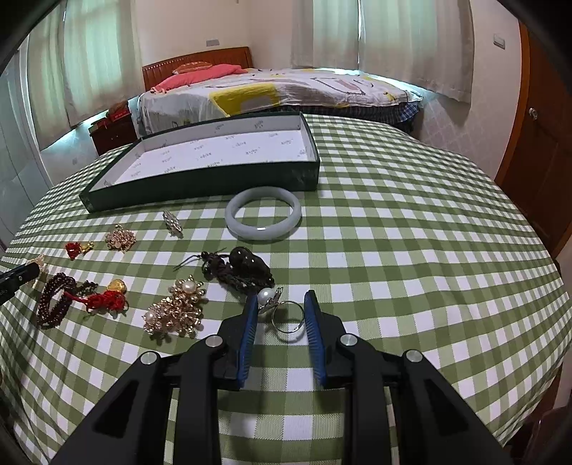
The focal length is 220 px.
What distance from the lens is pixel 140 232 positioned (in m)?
0.193

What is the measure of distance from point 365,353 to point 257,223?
5.76 inches

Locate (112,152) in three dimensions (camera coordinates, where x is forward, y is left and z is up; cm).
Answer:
(41.6, 44.6, 24.8)

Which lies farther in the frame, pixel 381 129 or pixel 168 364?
pixel 381 129

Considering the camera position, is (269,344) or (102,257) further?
(102,257)

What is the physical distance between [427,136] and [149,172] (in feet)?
5.558

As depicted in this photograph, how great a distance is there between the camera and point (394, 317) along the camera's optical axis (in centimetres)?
12.4

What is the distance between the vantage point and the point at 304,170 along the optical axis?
7.89 inches

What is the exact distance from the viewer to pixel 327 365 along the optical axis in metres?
0.065

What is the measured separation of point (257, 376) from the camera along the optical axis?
10.6 cm

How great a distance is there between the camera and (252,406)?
0.093 meters

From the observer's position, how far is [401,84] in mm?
1050

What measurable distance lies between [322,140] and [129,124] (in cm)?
212.8

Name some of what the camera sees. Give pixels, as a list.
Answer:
- pale bangle [263,213]
- thin ring [288,317]

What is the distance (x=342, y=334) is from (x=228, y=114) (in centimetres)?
60.1

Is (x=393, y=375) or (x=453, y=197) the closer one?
(x=393, y=375)

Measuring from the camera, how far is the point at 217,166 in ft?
0.645

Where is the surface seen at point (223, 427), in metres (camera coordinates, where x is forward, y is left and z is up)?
(0.084, 0.030, -0.096)
